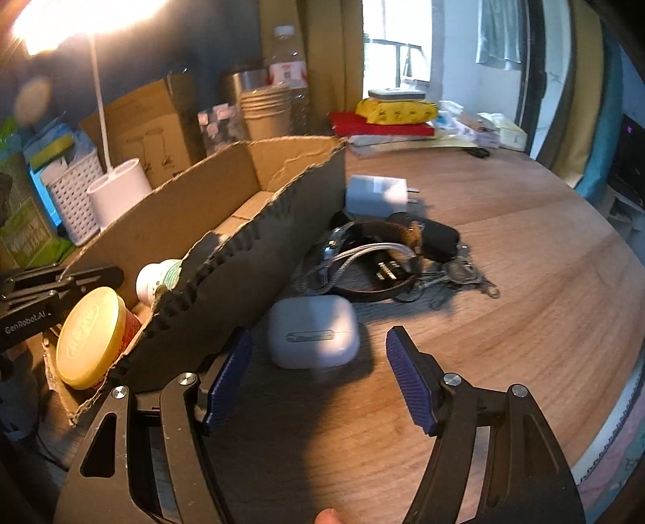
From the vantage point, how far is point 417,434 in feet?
0.333

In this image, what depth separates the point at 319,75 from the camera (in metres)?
0.362

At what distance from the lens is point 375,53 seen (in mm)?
1548

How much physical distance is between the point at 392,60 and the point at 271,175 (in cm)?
226.6

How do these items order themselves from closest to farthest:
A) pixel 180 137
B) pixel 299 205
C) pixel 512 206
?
1. pixel 299 205
2. pixel 512 206
3. pixel 180 137

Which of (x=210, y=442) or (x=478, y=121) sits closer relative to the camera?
(x=210, y=442)

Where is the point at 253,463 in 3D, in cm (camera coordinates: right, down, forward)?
(-3.4, 10.5, 9.6)

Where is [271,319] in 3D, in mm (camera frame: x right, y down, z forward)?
(-28, 32, 140)

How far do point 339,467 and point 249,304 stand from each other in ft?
0.349

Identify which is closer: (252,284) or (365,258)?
(252,284)

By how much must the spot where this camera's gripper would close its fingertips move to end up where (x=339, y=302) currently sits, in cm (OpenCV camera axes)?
(1.1, -1.4, 1.4)

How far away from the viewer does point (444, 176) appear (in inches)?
11.47

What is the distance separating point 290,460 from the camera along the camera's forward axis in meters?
0.098

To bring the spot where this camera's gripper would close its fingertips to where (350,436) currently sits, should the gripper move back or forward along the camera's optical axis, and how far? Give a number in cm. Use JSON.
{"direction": "back", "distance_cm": 2.3}

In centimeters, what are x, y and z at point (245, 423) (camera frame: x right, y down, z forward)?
(-4.1, 8.9, 11.3)

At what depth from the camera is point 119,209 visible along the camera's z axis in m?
0.254

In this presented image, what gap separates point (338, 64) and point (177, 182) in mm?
372

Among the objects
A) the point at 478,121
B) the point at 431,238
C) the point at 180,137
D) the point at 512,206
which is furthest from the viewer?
the point at 478,121

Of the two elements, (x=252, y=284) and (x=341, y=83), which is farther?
(x=341, y=83)

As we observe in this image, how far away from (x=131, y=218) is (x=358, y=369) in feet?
0.675

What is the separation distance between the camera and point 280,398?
4.86 inches

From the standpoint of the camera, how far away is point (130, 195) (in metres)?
0.259

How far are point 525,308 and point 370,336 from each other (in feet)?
0.433

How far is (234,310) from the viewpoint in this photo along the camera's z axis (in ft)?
0.425

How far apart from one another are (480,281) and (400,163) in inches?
8.93

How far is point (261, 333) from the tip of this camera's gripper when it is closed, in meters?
0.047

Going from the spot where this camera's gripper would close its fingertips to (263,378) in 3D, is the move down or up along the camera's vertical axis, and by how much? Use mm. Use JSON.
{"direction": "down", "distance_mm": 31}
